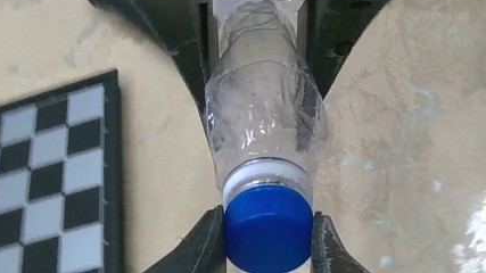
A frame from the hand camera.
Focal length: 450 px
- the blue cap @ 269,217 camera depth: 13.1 centimeters
